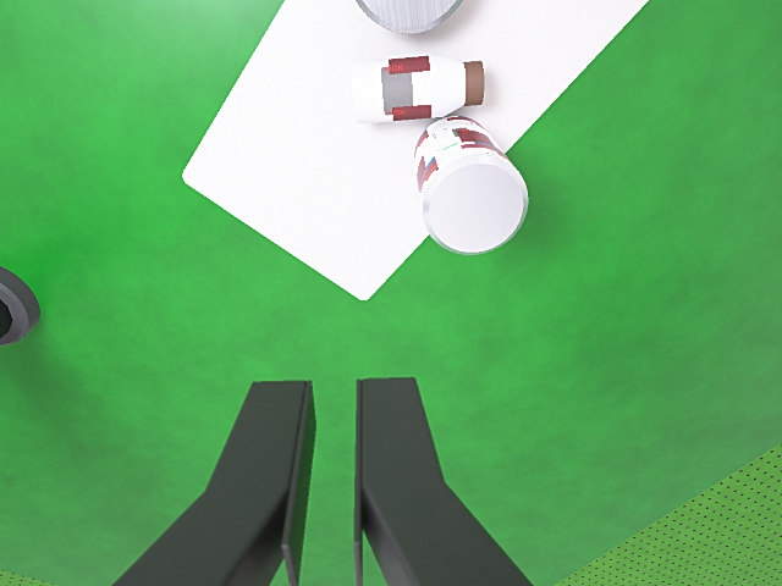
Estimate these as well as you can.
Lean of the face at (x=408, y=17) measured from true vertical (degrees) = 90
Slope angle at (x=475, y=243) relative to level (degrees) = 0
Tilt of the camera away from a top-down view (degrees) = 32
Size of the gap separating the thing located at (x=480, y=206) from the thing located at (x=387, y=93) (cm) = 0.5
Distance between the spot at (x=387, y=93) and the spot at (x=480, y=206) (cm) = 11.2
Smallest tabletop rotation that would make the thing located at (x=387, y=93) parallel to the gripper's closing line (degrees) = 5
